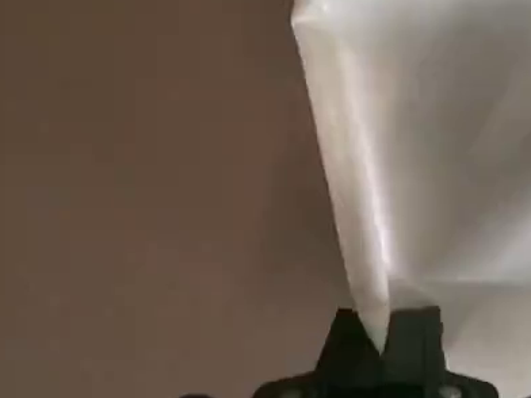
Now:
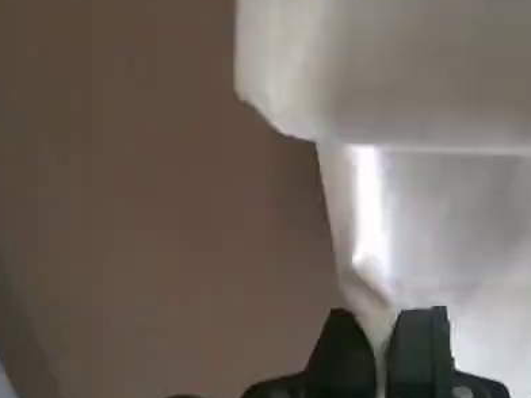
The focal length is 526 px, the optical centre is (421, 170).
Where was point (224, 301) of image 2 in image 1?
[122, 195]
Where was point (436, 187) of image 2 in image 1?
[392, 58]
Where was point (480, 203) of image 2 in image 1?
[438, 84]
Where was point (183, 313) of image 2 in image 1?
[70, 209]
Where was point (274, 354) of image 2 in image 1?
[172, 273]
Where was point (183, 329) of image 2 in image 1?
[67, 232]
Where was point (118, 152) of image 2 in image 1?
out of view
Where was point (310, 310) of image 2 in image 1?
[224, 216]
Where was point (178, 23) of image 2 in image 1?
out of view
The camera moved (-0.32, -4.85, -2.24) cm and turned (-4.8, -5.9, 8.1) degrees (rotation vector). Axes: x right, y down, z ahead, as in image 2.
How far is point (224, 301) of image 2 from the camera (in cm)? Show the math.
Same point in image 1: (122, 195)
Lens distortion: small
Without the rotation = (122, 195) rotated by (4.8, 5.9, -8.1) degrees = (194, 187)
Shift in y = 187 − 301 = -114 px
Pixels from centre = 187 − 170 = 17 px
Depth = (focal length × move down − pixels from centre × move ahead) ÷ shift = (526 × (-4.85) − 17 × (-2.24)) ÷ (-114) = (-2551.1 − (-38.08)) ÷ (-114) = -2513.02 ÷ (-114) = 22.0 cm
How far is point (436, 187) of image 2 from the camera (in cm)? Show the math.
Same point in image 1: (392, 58)
Lens distortion: small
Without the rotation = (392, 58) rotated by (4.8, 5.9, -8.1) degrees = (427, 13)
Shift in y = 13 − 187 = -174 px
Pixels from centre = 13 − 170 = -157 px
Depth = (focal length × move down − pixels from centre × move ahead) ÷ shift = (526 × (-4.85) − (-157) × (-2.24)) ÷ (-174) = (-2551.1 − 351.68) ÷ (-174) = -2902.78 ÷ (-174) = 16.7 cm
